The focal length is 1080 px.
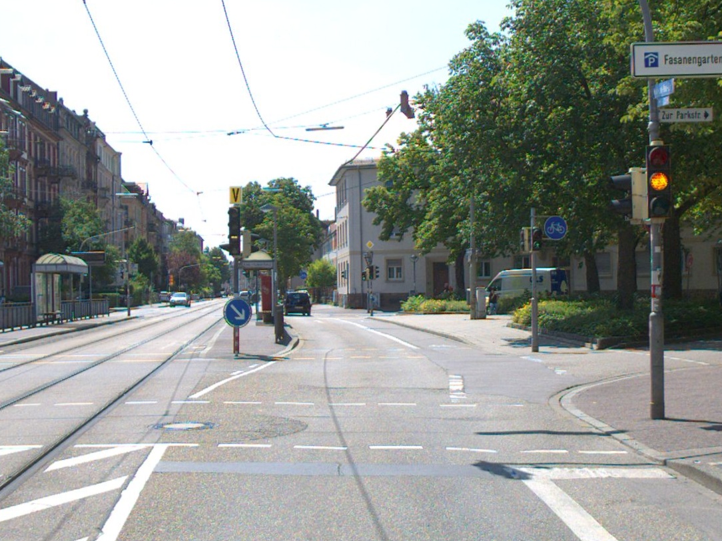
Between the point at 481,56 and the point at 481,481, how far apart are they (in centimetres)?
2624

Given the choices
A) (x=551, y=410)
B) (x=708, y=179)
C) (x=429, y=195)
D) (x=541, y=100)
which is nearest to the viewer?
(x=551, y=410)

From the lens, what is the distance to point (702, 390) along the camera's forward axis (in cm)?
1599

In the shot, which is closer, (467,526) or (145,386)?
(467,526)

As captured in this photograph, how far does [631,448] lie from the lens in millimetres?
11043

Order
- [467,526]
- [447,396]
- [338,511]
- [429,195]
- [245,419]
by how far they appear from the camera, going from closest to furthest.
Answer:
[467,526] < [338,511] < [245,419] < [447,396] < [429,195]

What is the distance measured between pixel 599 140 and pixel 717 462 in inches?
909

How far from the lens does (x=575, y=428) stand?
1255 cm

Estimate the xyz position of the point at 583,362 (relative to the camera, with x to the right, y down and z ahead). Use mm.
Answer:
(5040, 1979, 24309)

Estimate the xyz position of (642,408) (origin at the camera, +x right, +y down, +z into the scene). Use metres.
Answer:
(3.67, 1.72, 14.00)

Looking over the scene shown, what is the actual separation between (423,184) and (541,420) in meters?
59.0

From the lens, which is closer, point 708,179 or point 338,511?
point 338,511

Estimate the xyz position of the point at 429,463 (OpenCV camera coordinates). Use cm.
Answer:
(63, 167, 975)

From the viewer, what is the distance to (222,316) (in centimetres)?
2432

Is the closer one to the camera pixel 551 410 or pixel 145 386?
pixel 551 410

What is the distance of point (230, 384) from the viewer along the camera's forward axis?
60.0 feet

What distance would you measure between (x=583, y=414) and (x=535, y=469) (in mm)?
4642

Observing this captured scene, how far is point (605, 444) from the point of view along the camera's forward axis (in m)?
11.4

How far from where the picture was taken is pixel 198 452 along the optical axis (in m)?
10.2

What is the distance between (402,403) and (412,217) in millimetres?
65105

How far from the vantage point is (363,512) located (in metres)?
7.52

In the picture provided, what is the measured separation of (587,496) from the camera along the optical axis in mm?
8314

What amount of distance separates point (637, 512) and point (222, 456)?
4.04 m
